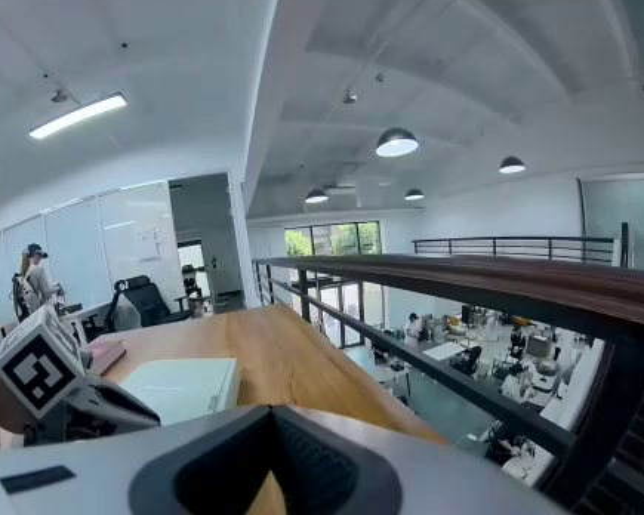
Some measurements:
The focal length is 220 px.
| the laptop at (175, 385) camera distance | 31.5 cm. |
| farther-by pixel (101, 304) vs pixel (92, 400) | 188.4 cm. |
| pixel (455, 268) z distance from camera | 37.2 cm. |
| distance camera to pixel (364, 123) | 418.2 cm. |
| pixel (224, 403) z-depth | 28.2 cm. |
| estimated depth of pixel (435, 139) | 500.1 cm. |
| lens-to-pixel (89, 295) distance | 209.9 cm. |
